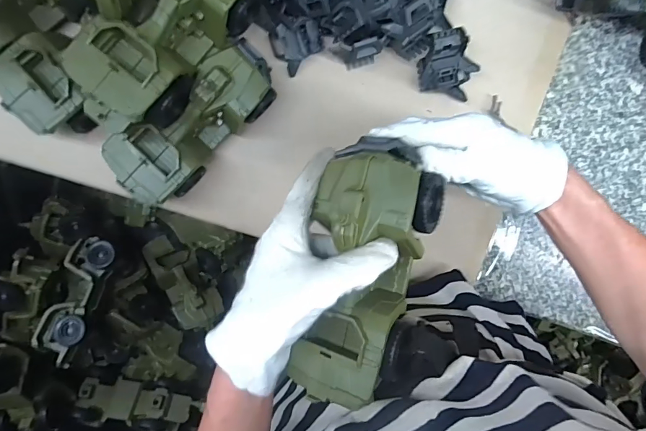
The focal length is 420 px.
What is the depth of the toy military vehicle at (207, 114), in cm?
43.8
